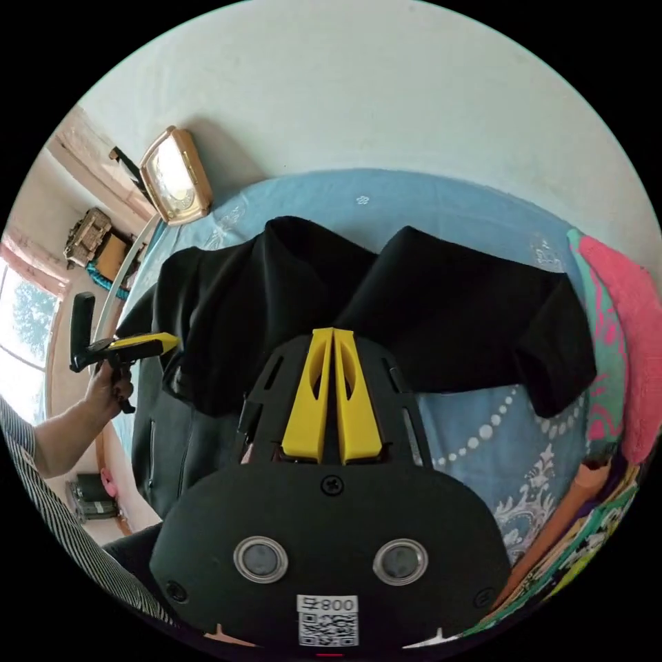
How far is the point at [235, 320] from the point at [216, 197] (cm)? Answer in JSON.
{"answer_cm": 85.3}

Checking: how far is the point at [384, 490] from my camera right now (cm)? Answer in JSON.
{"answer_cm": 4.4}

Quick check: how far is the point at [202, 433] from the point at [384, 490] (cm)? Answer in JSON.
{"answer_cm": 50.3}

